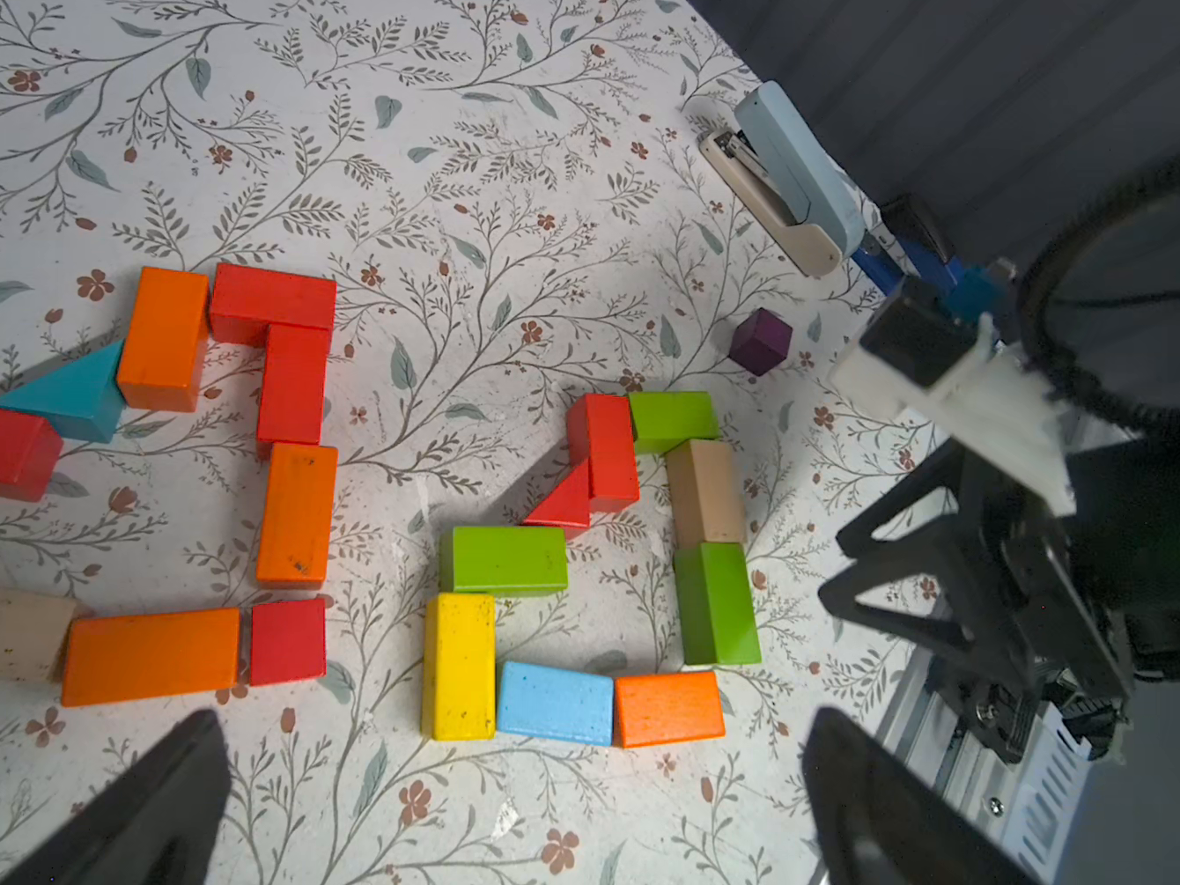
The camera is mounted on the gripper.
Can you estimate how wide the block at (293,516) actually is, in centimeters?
3
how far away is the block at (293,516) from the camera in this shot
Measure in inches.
11
